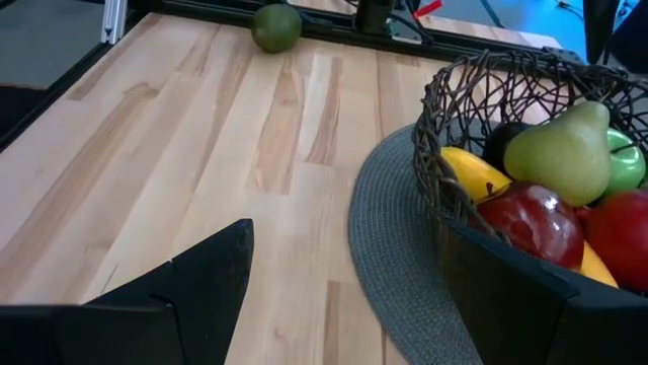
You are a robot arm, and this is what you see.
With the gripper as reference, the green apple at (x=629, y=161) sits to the right.
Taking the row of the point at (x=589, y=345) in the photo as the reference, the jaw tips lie above it.
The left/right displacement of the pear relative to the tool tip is 7 inches right.
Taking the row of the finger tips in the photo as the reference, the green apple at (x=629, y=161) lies above it.
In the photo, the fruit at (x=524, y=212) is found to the right of the gripper.
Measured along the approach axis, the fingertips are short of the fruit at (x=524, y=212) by 5 inches.
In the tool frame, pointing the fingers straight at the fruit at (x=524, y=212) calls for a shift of 5 inches right and 2 inches down.
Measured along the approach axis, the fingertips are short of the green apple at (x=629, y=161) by 7 inches.
